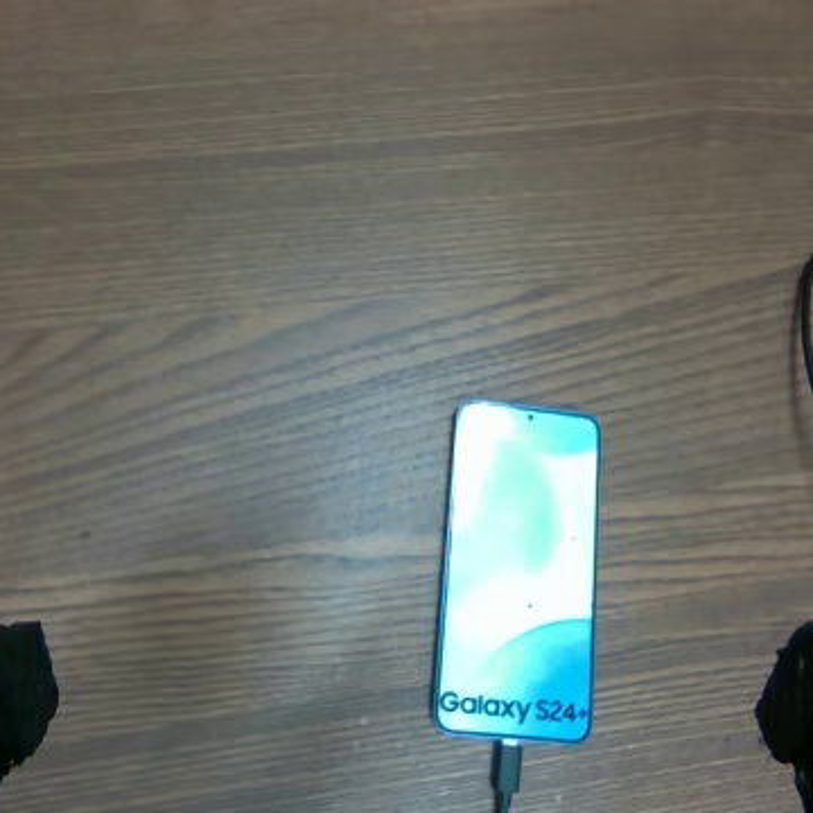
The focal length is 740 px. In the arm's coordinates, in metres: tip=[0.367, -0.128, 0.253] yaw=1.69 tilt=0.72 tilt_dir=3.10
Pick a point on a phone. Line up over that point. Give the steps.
Phone: at (522, 527)
Where the gripper would land: (303, 616)
Gap right in the picture ~ 0.105 m
Gap up in the picture ~ 0.042 m
Picture right, in the arm's axes = (cos(yaw), sin(yaw)) = (cos(1.69), sin(1.69)) = (-0.119, 0.993)
Picture up, in the arm's axes = (-sin(yaw), cos(yaw)) = (-0.993, -0.119)
Move = gap right * picture right + gap up * picture up = 0.105 * (-0.119, 0.993) + 0.042 * (-0.993, -0.119) = (-0.054, 0.099) m
Goal = tip + move = (0.367, -0.128) + (-0.054, 0.099) = (0.313, -0.029) m
Distance to move = sqrt((-0.054)**2 + 0.099**2) = 0.113 m
Already lined up (within 0.02 m)? 0.113 >= 0.02, so no
